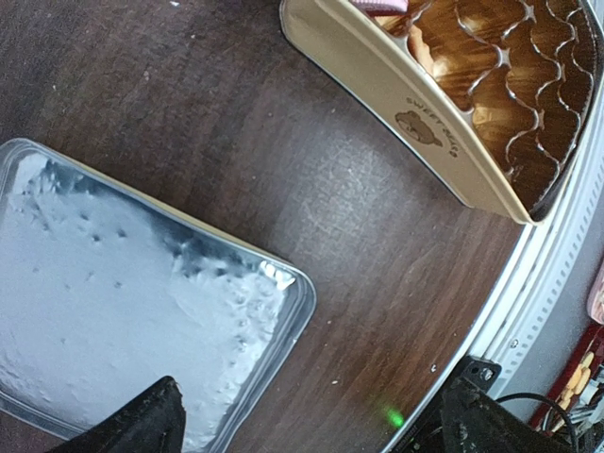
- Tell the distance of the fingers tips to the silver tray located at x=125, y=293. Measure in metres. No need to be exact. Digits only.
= 0.11
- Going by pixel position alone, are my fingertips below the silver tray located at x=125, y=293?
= yes
